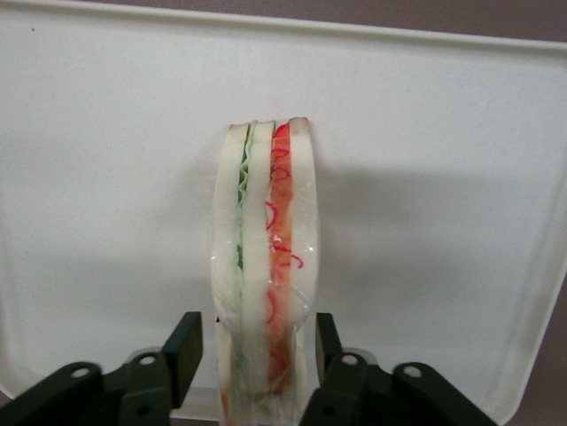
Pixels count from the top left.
- true distance point (91, 343) to point (221, 118): 7.3 inches.
- measured distance point (400, 303) to point (292, 209): 4.6 inches.
- point (549, 130) / point (168, 386) distance: 9.2 inches.
- camera depth of point (549, 130): 7.8 inches.
- additional distance point (400, 303) beyond point (221, 118): 1.3 inches.
- further back: point (371, 307) or point (292, 209): Point (371, 307).
